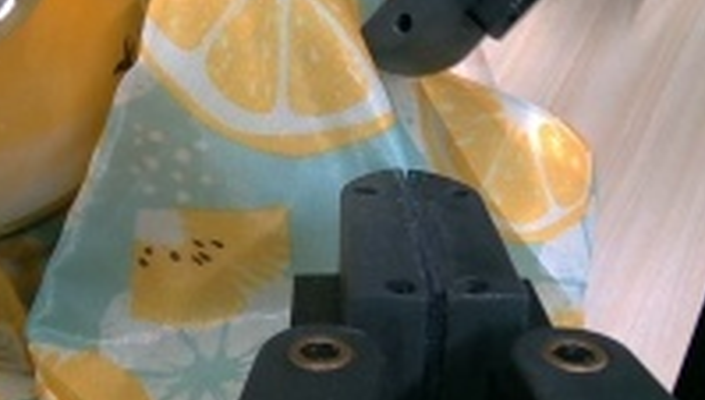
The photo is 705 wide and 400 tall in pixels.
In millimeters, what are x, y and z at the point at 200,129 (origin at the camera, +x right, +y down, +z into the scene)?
(-21, -10, 106)

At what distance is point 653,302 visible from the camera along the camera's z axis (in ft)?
0.871

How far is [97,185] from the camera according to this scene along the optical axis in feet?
0.380

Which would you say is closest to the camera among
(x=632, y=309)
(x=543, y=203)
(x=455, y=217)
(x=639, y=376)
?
(x=639, y=376)

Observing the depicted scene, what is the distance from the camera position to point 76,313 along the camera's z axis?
0.397 ft

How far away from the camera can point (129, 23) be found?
0.102 m

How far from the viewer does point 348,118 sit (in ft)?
0.375

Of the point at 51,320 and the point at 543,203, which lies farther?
the point at 543,203

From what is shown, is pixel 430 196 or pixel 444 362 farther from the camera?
pixel 430 196

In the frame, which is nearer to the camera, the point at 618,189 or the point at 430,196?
the point at 430,196

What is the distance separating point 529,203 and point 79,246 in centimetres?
8.5

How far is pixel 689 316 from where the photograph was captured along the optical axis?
0.878 ft

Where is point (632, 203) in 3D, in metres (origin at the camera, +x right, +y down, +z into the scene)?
(0.101, 0.001, 0.279)

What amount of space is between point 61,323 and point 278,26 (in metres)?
0.058

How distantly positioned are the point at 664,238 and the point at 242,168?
8.27 inches

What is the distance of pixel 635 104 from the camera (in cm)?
29.7

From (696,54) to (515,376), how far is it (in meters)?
0.281

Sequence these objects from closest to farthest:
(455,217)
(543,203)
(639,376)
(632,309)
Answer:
(639,376)
(455,217)
(543,203)
(632,309)

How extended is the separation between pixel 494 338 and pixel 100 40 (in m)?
0.069

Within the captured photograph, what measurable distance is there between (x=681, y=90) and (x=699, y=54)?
2.1 centimetres

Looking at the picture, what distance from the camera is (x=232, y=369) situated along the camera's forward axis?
13.0cm

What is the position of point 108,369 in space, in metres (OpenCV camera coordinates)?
(-0.040, 0.028, 0.125)

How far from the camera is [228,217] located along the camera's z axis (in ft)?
0.378
